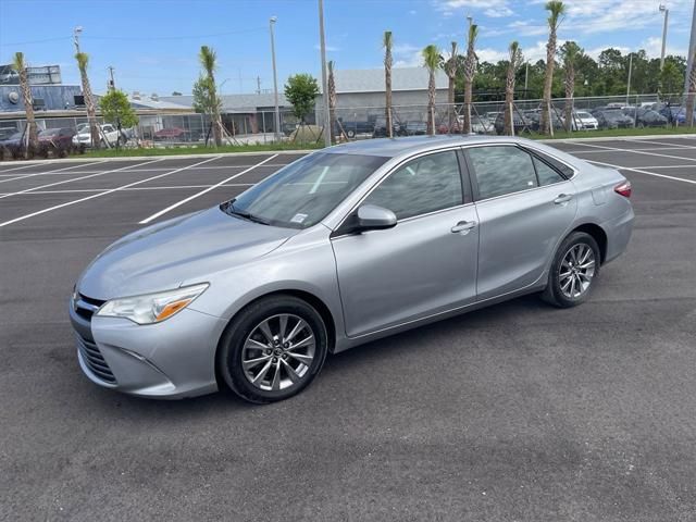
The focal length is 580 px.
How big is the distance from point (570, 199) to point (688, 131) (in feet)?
90.3

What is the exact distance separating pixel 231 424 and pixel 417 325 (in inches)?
57.1

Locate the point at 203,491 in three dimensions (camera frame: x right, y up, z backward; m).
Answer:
(-0.69, -1.10, -2.75)

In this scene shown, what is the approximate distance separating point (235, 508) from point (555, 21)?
101ft

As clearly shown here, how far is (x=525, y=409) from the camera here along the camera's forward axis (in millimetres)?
3359

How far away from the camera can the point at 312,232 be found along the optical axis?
3605 mm

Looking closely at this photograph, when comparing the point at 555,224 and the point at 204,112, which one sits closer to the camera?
the point at 555,224

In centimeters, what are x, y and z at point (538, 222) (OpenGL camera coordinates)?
(149, 30, -448)

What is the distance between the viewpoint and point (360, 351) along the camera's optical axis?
13.9ft

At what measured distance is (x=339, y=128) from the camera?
31266mm

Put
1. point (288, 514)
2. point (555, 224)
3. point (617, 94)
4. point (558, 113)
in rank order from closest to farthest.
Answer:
point (288, 514), point (555, 224), point (558, 113), point (617, 94)

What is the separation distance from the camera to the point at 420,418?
10.8ft

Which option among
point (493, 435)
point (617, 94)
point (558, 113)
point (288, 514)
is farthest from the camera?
point (617, 94)

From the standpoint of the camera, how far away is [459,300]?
4156mm

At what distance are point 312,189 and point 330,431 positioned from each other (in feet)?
5.79

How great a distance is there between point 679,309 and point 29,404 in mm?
4995

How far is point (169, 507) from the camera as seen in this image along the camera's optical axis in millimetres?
2643

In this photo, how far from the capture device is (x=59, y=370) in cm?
407

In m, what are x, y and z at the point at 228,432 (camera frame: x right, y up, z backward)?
(-0.67, -0.96, -3.23)

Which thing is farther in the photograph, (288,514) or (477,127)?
(477,127)

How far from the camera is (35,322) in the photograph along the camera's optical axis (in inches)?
199

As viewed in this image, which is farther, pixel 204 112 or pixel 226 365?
pixel 204 112

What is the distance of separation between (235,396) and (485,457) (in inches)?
61.5
